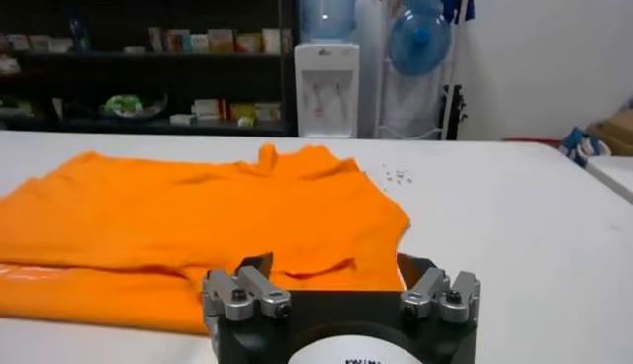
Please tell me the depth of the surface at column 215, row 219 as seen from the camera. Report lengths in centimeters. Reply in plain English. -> The camera is separated from the surface at column 215, row 219 by 39.0 cm.
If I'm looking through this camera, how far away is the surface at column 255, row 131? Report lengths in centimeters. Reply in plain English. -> From where the picture was taken, the surface at column 255, row 131 is about 174.3 cm away.
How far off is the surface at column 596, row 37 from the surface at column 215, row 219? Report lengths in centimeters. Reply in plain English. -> Going straight from the surface at column 215, row 219 to the surface at column 596, row 37 covers 208.2 cm.
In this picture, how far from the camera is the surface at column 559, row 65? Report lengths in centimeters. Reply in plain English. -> Looking through the camera, the surface at column 559, row 65 is about 168.2 cm away.
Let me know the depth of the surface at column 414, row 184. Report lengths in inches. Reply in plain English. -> The camera is separated from the surface at column 414, row 184 by 18.3 in.
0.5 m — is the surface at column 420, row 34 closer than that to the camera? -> no
